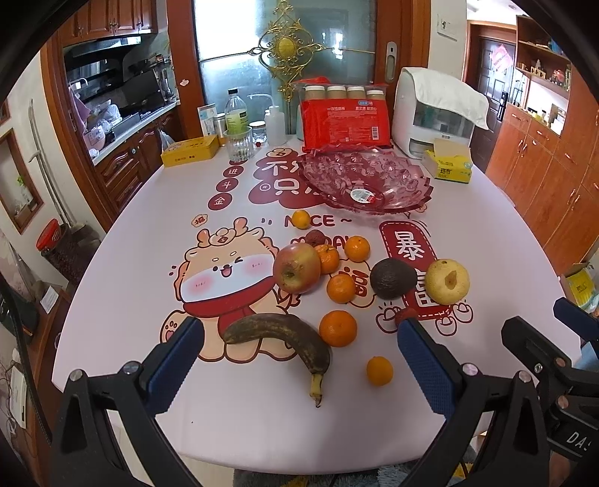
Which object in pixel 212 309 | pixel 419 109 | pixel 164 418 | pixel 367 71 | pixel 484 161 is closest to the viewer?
pixel 164 418

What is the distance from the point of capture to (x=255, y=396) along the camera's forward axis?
0.23 m

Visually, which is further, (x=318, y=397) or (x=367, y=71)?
(x=367, y=71)

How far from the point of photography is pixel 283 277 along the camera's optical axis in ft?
0.96

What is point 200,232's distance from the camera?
1.356ft

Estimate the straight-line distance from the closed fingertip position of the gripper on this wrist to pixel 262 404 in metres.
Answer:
0.17

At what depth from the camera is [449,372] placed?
0.06 m

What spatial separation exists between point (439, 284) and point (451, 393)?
261 millimetres

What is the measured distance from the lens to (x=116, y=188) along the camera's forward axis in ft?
3.58

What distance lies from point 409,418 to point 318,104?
2.258 ft

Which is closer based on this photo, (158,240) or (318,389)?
(318,389)

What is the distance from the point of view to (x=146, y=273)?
1.150 feet

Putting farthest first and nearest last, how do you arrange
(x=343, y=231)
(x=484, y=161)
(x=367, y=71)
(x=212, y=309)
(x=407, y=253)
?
(x=484, y=161) → (x=367, y=71) → (x=343, y=231) → (x=407, y=253) → (x=212, y=309)

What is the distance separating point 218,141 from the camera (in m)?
0.67

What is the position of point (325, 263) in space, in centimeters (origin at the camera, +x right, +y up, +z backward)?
(3.9, -1.4, -32.3)

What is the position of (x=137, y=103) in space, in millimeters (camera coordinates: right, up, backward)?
(-1386, 1292, -1293)

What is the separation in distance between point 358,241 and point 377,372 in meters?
0.19

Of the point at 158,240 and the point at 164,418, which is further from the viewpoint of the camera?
the point at 158,240

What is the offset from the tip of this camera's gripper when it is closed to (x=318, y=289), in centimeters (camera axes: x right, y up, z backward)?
(3.0, -1.6, -19.7)

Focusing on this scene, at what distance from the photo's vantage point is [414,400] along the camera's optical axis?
0.704 feet

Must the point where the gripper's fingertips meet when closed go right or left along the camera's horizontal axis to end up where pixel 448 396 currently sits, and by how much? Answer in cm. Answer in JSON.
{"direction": "right", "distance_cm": 5.3}

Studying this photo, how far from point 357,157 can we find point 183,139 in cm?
207.2

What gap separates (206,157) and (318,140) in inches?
13.44

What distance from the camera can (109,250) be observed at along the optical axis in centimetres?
39.4

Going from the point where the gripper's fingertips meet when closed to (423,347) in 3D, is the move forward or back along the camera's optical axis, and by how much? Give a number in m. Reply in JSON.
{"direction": "back", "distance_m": 0.049}

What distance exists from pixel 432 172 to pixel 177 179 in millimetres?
725

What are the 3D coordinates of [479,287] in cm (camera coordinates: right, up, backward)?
(32.0, -5.9, -31.2)
